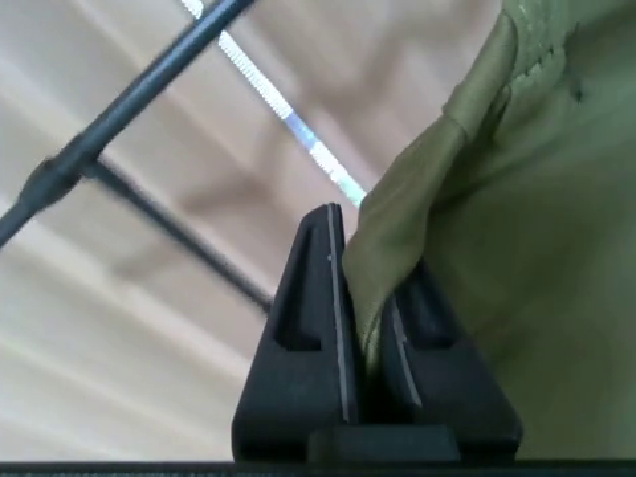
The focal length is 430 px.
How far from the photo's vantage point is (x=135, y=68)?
0.57m

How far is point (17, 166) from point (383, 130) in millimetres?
540

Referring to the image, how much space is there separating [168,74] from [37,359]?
0.67 metres

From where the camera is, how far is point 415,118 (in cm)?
68.4

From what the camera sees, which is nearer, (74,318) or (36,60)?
(36,60)

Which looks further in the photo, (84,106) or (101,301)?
(101,301)

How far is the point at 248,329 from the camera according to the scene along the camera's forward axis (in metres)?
0.84

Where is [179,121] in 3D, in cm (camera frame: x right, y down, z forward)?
(-19.9, -16.9, 62.4)

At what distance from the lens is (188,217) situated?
661mm

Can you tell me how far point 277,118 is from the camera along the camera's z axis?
0.61m

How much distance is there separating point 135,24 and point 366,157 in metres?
0.36

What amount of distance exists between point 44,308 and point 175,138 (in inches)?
14.83

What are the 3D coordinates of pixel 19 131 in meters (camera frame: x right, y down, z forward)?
(-0.398, -0.142, 0.573)

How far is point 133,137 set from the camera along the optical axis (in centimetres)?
59.4

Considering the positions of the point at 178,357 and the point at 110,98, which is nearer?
the point at 110,98

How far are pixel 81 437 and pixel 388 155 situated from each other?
33.50 inches

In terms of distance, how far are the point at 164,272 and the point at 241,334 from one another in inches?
7.87

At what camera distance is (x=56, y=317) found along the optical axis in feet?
2.42

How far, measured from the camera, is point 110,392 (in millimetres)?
850

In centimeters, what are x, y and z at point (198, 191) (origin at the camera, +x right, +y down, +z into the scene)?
(-18.1, -7.2, 66.0)

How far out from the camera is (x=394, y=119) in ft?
2.28
